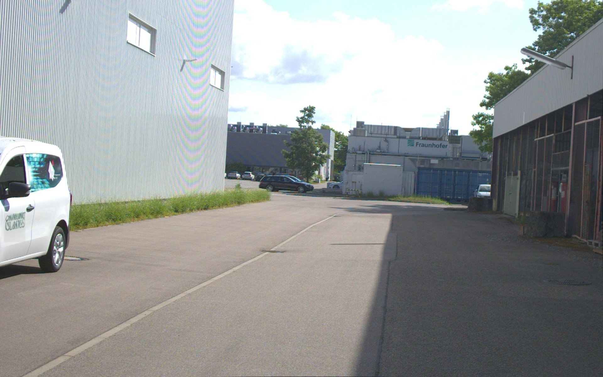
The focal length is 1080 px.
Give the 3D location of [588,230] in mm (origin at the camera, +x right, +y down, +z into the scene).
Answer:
(8070, 1273, 30090)

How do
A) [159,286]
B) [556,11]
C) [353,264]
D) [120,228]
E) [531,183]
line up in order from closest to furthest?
[159,286], [353,264], [120,228], [531,183], [556,11]

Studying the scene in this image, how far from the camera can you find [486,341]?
33.7 ft

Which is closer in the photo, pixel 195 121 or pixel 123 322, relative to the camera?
pixel 123 322

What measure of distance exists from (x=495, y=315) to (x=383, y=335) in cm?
233

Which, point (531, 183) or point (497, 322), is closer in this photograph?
point (497, 322)

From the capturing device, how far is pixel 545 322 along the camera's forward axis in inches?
470

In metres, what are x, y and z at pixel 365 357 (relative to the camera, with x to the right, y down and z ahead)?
(0.56, 1.47, 9.22)

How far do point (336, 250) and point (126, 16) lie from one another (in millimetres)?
15081

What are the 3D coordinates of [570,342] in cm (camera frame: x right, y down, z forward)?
(262, 152, 1044)

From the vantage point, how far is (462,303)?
13432mm

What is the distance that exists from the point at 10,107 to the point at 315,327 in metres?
16.6

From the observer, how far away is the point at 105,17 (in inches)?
1291

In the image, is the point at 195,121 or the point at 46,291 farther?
the point at 195,121

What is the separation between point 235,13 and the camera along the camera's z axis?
56.0 m

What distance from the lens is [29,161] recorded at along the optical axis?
1379 centimetres

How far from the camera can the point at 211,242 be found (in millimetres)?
23735

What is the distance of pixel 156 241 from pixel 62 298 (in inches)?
393

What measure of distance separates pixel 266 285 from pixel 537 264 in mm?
7540

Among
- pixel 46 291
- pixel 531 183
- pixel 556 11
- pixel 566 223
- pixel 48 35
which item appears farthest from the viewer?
pixel 556 11

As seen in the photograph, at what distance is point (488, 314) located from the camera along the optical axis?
12.4 metres

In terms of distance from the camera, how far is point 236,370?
853cm

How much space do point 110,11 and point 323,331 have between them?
2435 cm
